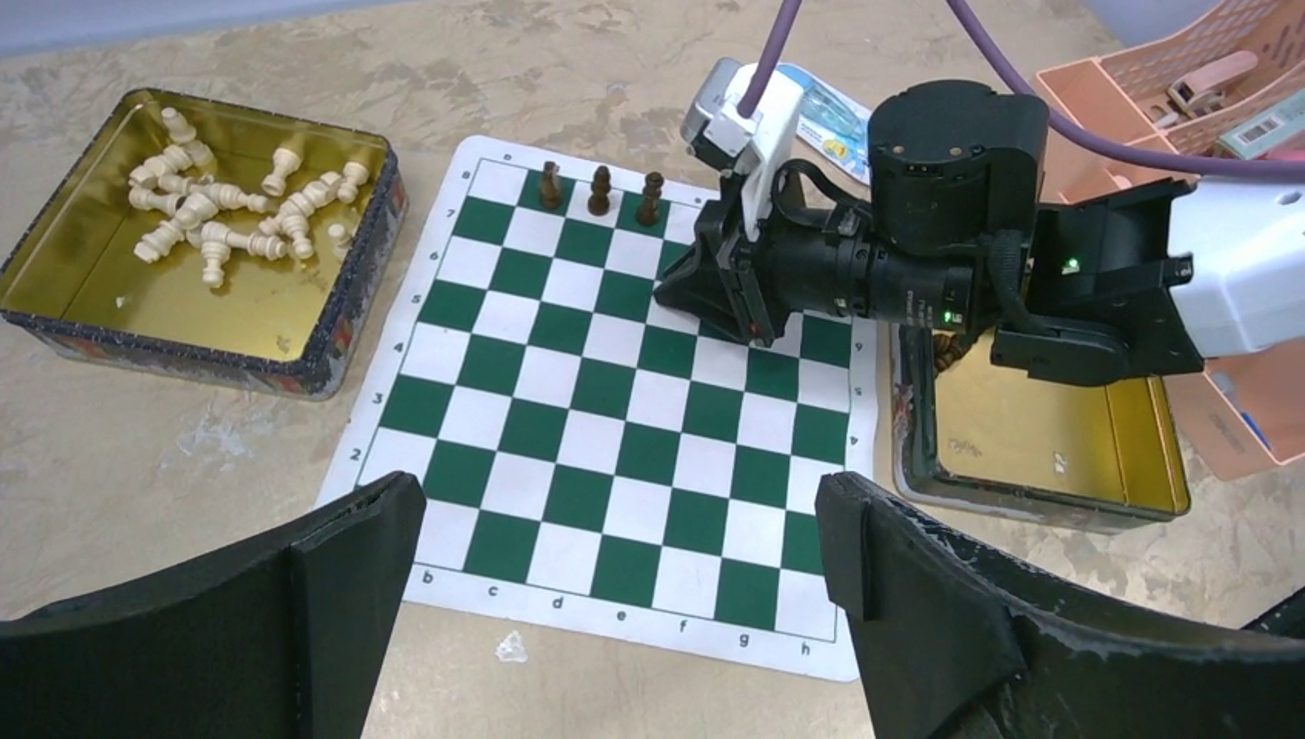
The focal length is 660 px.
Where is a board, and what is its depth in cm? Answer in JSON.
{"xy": [617, 445], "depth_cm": 42.0}
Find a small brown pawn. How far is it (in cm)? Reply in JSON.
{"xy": [600, 188], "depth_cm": 47.0}
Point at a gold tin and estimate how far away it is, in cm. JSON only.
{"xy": [256, 334], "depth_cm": 41.1}
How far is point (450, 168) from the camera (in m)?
0.490
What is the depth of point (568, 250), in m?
0.476
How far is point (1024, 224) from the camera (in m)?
0.277
